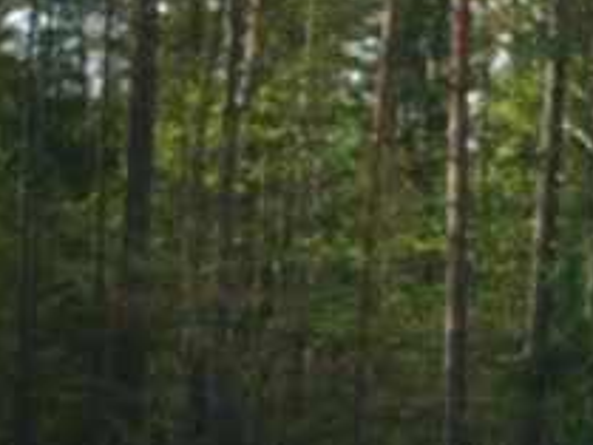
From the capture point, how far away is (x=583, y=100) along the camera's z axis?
2908 cm

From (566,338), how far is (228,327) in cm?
588

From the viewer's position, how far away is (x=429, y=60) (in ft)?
136

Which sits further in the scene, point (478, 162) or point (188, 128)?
point (478, 162)

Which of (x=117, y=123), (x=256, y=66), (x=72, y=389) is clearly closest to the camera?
(x=256, y=66)

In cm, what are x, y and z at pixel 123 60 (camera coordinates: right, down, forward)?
(-381, -357, 3946)

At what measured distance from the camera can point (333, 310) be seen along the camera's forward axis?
33492 mm

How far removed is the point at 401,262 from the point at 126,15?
26.0 ft

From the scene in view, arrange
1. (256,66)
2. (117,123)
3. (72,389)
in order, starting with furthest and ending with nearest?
(117,123) > (72,389) > (256,66)

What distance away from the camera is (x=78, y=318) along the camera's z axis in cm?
3260

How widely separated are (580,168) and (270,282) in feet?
42.3

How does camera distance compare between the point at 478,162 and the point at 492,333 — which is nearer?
the point at 492,333

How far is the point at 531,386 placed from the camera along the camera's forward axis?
2350 centimetres

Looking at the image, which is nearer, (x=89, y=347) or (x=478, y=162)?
(x=89, y=347)

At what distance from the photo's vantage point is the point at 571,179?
24.4 m

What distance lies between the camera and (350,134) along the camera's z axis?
38.5 meters

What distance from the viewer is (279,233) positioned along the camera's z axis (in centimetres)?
3554

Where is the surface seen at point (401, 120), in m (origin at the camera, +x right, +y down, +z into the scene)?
(2.53, -2.46, 42.30)

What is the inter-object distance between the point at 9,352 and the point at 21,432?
114 inches

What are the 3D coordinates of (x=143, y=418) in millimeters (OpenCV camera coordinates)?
(-2338, 3002, 27067)

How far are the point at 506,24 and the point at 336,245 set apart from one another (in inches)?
324

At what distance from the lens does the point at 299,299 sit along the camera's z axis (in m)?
32.4

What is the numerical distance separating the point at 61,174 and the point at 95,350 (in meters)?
8.97
